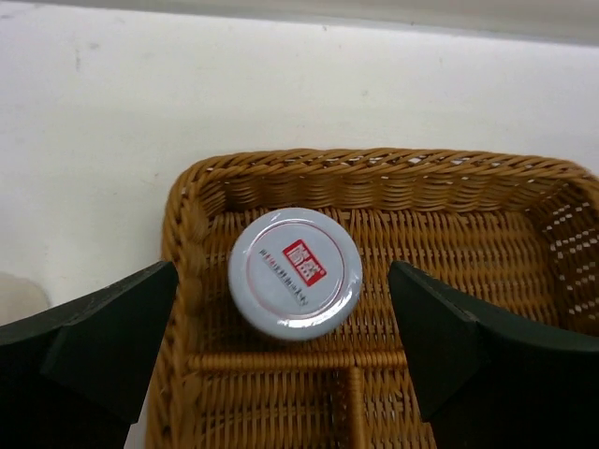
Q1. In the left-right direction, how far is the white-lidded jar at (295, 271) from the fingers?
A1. right 0.006 m

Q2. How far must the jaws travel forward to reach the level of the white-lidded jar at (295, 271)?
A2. 0.008 m

